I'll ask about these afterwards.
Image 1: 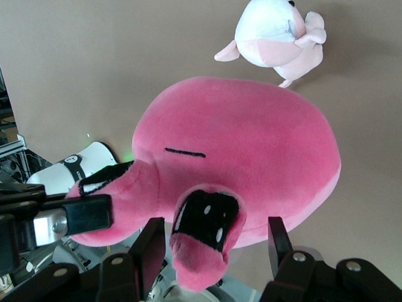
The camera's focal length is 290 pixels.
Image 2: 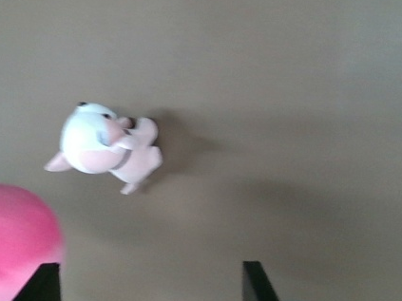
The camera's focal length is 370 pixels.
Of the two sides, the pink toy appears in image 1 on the right.
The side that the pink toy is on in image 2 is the left.
